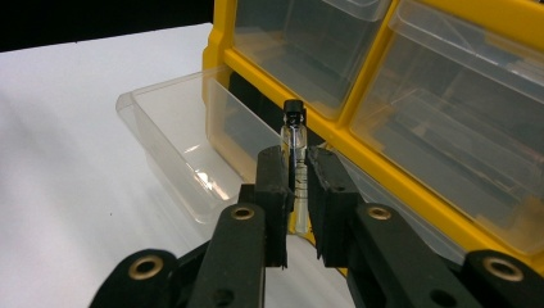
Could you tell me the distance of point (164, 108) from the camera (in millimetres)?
227

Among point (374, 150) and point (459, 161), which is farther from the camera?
point (374, 150)

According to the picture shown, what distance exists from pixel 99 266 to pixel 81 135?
155mm

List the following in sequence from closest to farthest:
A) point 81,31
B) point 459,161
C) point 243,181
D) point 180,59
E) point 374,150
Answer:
point 459,161, point 374,150, point 243,181, point 180,59, point 81,31

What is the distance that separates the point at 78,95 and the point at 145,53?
0.136m

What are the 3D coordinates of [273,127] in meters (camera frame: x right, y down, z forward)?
(0.002, -0.022, 0.237)

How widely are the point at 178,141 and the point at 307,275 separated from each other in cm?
16.5

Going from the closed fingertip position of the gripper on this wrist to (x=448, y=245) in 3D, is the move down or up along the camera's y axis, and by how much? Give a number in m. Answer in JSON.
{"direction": "down", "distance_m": 0.045}

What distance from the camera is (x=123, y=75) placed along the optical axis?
1.265 feet

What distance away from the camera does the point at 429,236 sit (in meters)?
0.158

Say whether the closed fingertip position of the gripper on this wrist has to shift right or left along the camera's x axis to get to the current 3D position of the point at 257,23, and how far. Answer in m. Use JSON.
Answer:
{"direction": "left", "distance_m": 0.019}

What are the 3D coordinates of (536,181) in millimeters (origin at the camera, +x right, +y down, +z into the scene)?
(116, 12, 122)

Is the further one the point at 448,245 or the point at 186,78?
the point at 186,78

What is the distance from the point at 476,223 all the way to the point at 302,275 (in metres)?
0.137

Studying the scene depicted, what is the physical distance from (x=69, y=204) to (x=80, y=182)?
0.078ft

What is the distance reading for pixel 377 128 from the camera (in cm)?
16.7

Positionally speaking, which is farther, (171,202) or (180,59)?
(180,59)

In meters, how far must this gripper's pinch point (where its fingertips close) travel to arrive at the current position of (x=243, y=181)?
0.185

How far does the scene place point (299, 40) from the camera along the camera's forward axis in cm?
18.4

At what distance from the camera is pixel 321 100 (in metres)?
0.187

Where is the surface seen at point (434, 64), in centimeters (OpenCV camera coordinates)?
(7.8, -4.2, 13.2)

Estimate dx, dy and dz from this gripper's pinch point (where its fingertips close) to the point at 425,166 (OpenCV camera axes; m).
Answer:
(0.077, 0.000, 0.042)

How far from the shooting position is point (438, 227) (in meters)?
0.156

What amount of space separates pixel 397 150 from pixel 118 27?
0.673 meters

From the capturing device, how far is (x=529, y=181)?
12.4cm

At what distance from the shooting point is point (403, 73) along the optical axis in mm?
144

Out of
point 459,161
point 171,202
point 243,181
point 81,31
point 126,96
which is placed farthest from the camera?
point 81,31
